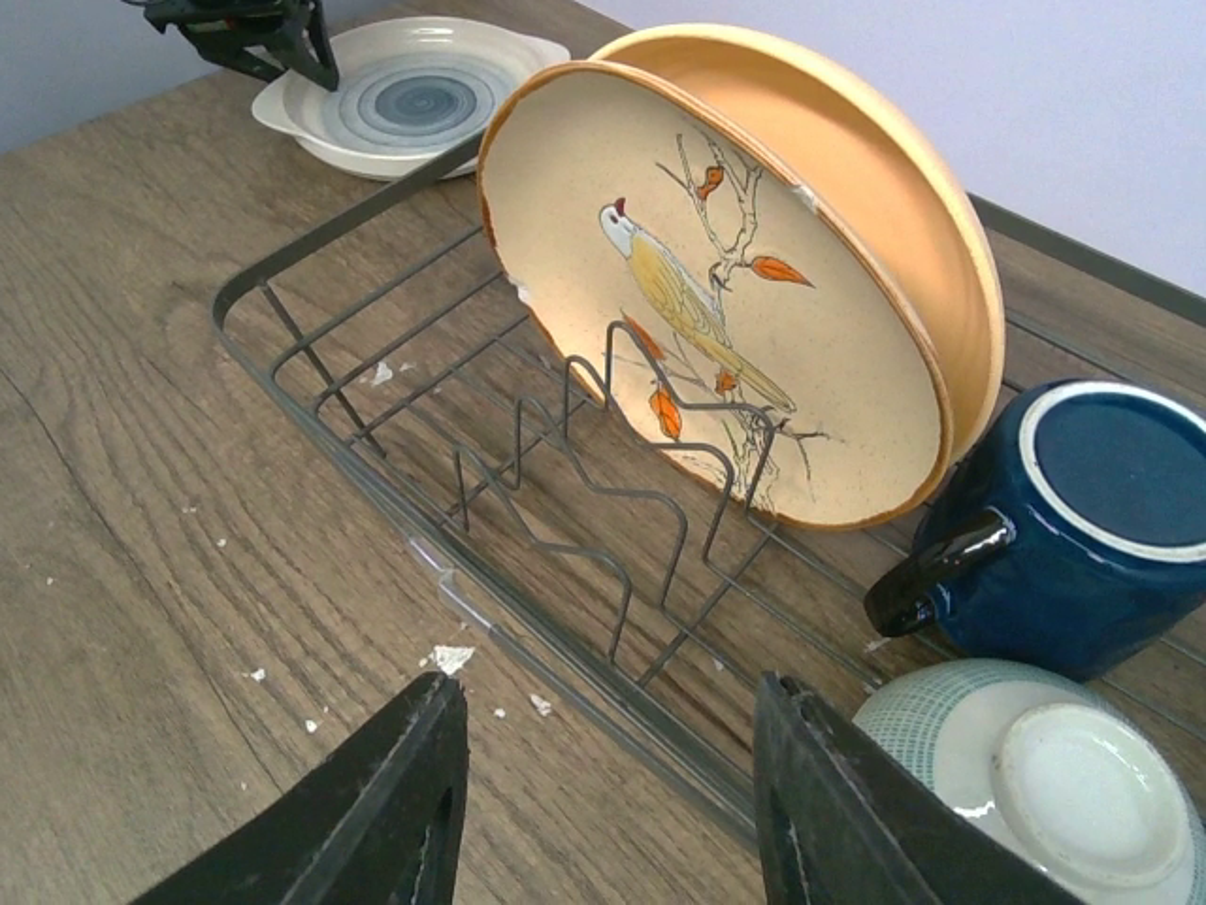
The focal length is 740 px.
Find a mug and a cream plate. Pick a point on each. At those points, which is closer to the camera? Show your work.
Mug: pixel (1058, 557), depth ≈ 23.0 cm
Cream plate: pixel (634, 208), depth ≈ 25.4 cm
Comparison: 23.0 < 25.4
Closer to the camera: mug
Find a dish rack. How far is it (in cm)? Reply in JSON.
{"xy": [634, 585], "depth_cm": 32.4}
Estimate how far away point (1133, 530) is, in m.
0.23
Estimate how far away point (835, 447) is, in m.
0.27
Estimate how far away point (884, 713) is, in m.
0.26
